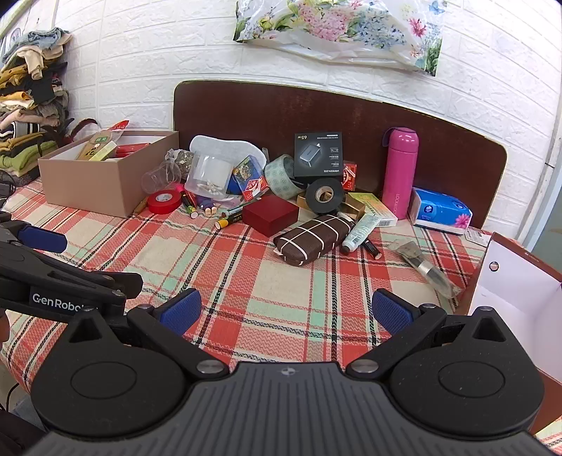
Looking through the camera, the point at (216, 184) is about 527 mm away.
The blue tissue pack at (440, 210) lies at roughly 491 mm from the camera.
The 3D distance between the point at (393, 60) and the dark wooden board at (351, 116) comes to 164 mm.
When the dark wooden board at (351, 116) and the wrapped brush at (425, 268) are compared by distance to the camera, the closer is the wrapped brush.
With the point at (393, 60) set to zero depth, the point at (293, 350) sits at -174 mm.
